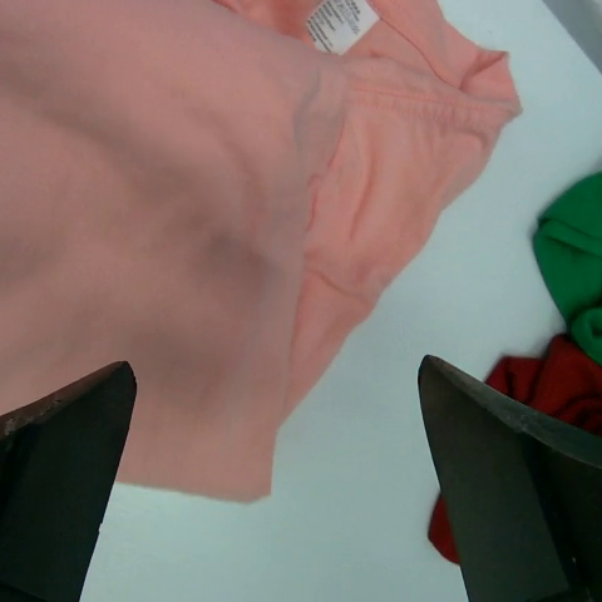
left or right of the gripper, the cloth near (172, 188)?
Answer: Left.
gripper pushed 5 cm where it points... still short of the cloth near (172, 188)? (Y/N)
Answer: Y.
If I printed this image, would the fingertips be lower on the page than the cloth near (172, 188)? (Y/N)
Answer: Y.
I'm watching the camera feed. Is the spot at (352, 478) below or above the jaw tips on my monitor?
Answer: Below.
